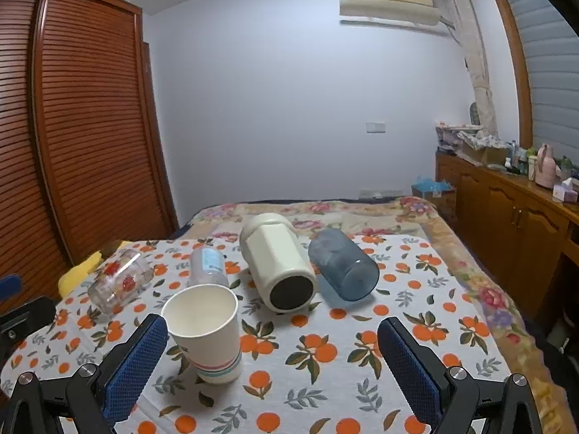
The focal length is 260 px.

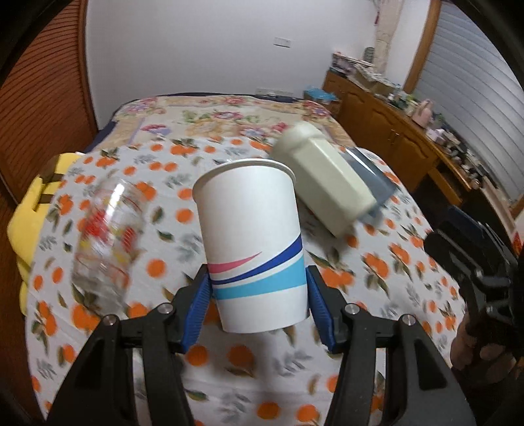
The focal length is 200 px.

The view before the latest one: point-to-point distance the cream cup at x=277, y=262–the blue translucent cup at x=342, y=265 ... 0.082 metres
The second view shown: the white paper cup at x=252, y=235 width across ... 0.052 metres
